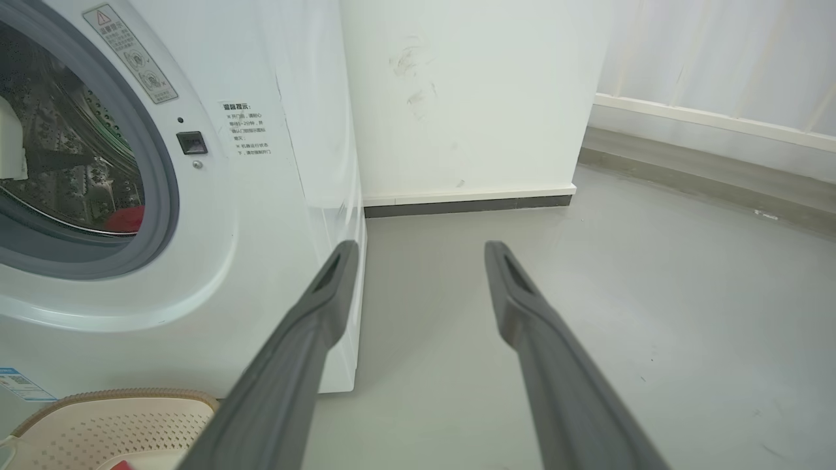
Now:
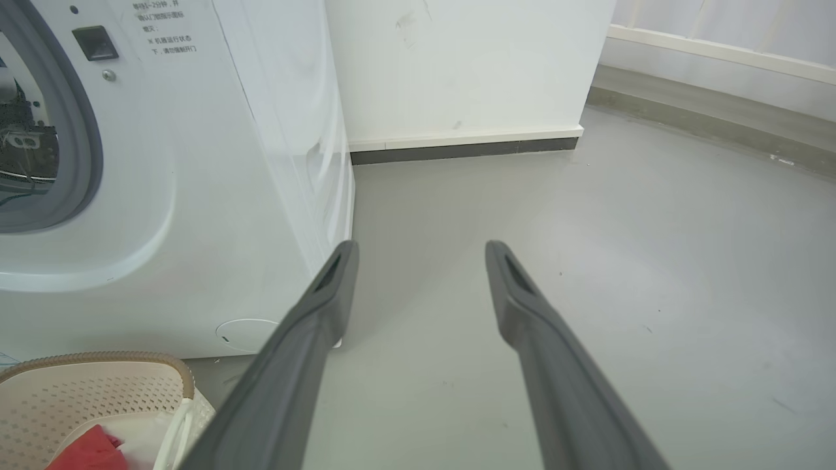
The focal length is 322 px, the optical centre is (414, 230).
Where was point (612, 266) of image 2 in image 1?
[607, 315]
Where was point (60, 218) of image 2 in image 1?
[129, 268]
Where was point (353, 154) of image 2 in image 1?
[366, 208]
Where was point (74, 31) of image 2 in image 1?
[178, 134]
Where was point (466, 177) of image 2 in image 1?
[469, 230]
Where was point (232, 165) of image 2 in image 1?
[283, 231]
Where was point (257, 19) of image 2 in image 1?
[309, 123]
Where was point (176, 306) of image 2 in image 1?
[212, 347]
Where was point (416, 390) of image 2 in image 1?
[423, 433]
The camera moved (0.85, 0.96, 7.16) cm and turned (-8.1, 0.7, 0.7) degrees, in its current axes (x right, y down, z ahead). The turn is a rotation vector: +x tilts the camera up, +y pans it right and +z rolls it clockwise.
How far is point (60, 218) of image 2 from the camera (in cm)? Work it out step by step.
Same point in image 1: (129, 268)
Lens distortion: too large to triangulate
Depth ≈ 32.0 cm
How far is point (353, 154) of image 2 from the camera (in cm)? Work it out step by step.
Same point in image 1: (366, 208)
Lens distortion: small
Corrected for the turn = (366, 208) rotated by (8.1, -0.7, -0.7) degrees = (360, 162)
Shift in y = 162 − 154 = 8 px, too small to triangulate
Depth ≈ 95.6 cm
